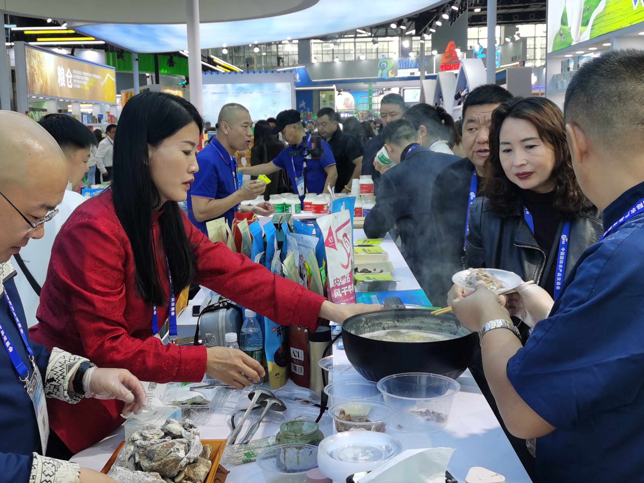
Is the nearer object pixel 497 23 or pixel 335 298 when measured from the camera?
pixel 335 298

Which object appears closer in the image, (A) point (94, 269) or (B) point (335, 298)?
(A) point (94, 269)

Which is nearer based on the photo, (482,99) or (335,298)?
(335,298)

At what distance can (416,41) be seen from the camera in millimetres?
31882

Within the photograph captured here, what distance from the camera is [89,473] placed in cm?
125

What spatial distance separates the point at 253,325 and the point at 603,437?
119cm

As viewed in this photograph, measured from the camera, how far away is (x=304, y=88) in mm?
24975

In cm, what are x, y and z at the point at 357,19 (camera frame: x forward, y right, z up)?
(1229, 66, 421)

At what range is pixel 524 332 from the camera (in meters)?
2.26

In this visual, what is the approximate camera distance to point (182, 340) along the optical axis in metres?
2.34

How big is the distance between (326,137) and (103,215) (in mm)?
6877

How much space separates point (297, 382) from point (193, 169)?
2.49ft

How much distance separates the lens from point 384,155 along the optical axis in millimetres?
5957

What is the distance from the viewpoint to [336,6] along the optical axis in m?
11.1

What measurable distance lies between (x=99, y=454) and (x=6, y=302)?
51 centimetres

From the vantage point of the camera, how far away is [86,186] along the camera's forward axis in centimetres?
859

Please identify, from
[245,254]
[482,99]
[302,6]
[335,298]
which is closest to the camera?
[335,298]

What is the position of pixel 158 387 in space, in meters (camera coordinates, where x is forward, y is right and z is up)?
(2.02, -0.51, -0.45)

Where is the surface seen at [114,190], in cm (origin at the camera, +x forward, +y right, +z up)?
(190, -61, 15)

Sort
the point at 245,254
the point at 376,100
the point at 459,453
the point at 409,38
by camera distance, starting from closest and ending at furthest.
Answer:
the point at 459,453 → the point at 245,254 → the point at 376,100 → the point at 409,38

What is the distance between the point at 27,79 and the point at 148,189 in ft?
36.4

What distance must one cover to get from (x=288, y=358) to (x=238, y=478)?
633mm

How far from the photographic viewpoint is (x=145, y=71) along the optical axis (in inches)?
1230
